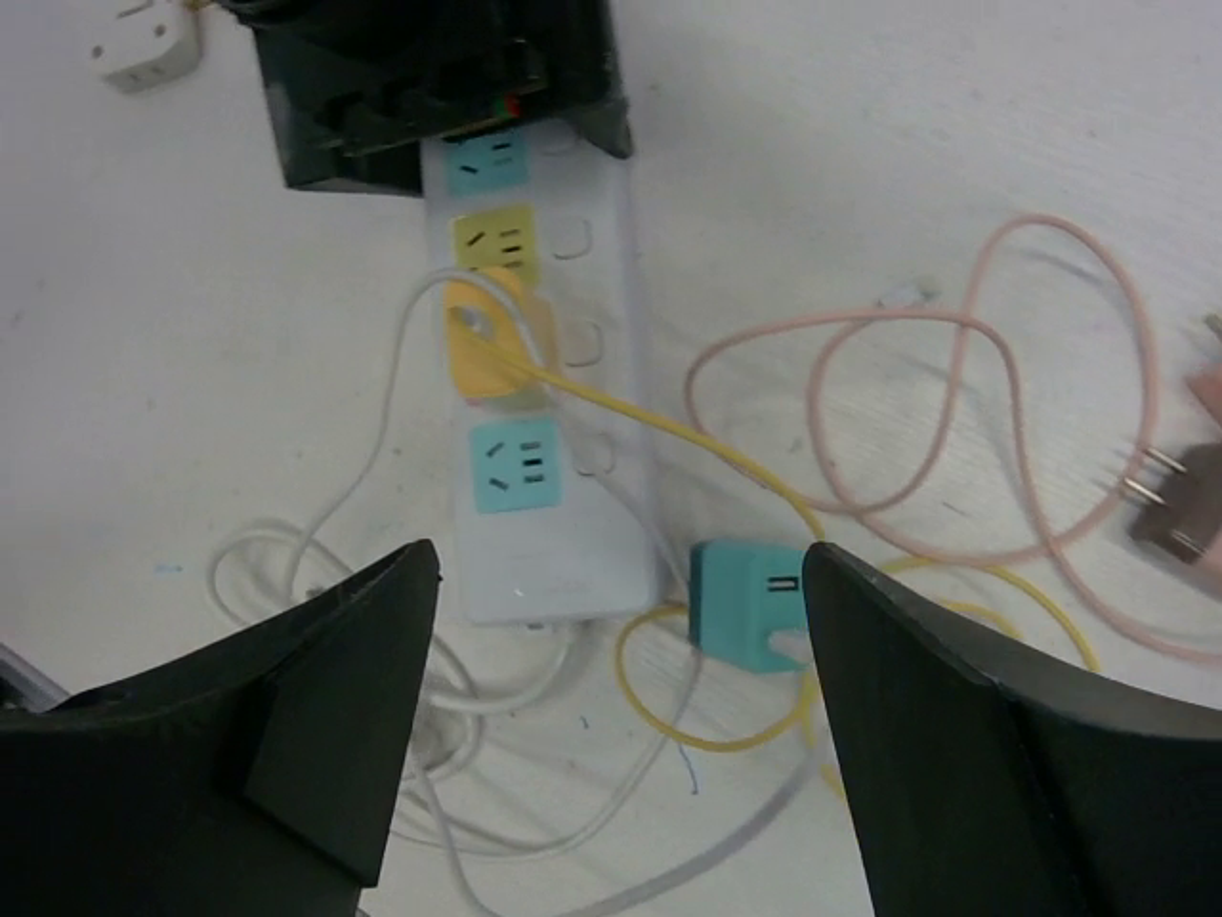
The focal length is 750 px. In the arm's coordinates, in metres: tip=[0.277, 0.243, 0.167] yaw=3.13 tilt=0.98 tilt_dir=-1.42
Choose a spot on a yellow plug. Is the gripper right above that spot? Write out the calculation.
Yellow plug: pixel (482, 377)
Spot straight below the gripper: (704, 548)
Gap right in the picture: about -0.067 m
Gap up in the picture: about 0.056 m
Picture right, in the arm's axes = (cos(yaw), sin(yaw)) = (cos(3.13), sin(3.13)) = (-1.000, 0.012)
Picture up, in the arm's axes = (-sin(yaw), cos(yaw)) = (-0.012, -1.000)
Move = gap right * picture right + gap up * picture up = -0.067 * (-1.000, 0.012) + 0.056 * (-0.012, -1.000) = (0.066, -0.057) m
New position = tip + move = (0.277, 0.243) + (0.066, -0.057) = (0.343, 0.186) m
Distance to move = sqrt(0.066^2 + (-0.057)^2) = 0.087 m
Lined up (within 0.02 m)? 0.087 >= 0.02, so no
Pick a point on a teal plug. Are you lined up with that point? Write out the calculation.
Teal plug: pixel (749, 600)
Spot straight below the gripper: (704, 548)
Gap right in the picture: about 0.018 m
Gap up in the picture: about -0.017 m
Picture right, in the arm's axes = (cos(yaw), sin(yaw)) = (cos(3.13), sin(3.13)) = (-1.000, 0.012)
Picture up, in the arm's axes = (-sin(yaw), cos(yaw)) = (-0.012, -1.000)
Move = gap right * picture right + gap up * picture up = 0.018 * (-1.000, 0.012) + (-0.017) * (-0.012, -1.000) = (-0.018, 0.017) m
New position = tip + move = (0.277, 0.243) + (-0.018, 0.017) = (0.259, 0.260) m
Distance to move = sqrt((-0.018)^2 + 0.017^2) = 0.025 m
Lined up (within 0.02 m)? 0.025 >= 0.02, so no
